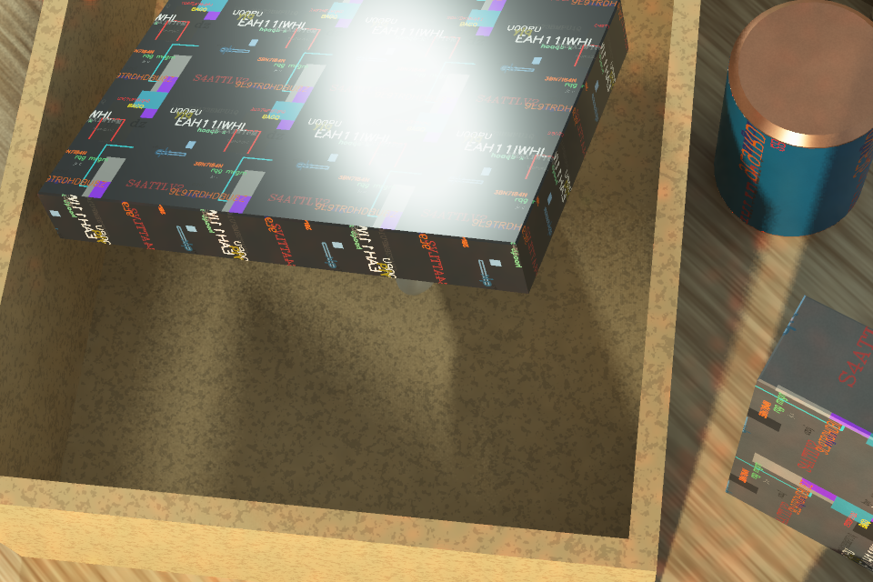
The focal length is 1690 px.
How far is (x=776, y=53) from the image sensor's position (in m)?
0.748

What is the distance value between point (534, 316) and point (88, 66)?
24.7cm

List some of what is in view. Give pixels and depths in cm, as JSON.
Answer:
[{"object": "can", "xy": [797, 118], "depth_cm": 73.6}]

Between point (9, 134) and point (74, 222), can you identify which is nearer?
point (74, 222)

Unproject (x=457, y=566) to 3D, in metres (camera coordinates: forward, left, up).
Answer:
(0.701, -0.009, -0.114)

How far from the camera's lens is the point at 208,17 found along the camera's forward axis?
2.594ft

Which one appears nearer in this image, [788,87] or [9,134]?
[788,87]

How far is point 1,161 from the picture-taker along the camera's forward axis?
2.915ft

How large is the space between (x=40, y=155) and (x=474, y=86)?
201mm

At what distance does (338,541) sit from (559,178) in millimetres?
172

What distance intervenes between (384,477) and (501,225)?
0.645 feet

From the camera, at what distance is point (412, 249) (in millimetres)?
670

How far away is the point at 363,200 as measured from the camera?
0.681 metres

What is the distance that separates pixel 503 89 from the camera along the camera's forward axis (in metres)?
0.710

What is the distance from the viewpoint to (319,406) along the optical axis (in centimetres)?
82.1

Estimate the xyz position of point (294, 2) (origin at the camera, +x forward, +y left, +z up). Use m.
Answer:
(0.785, 0.066, 0.134)

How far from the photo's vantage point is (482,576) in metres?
0.717
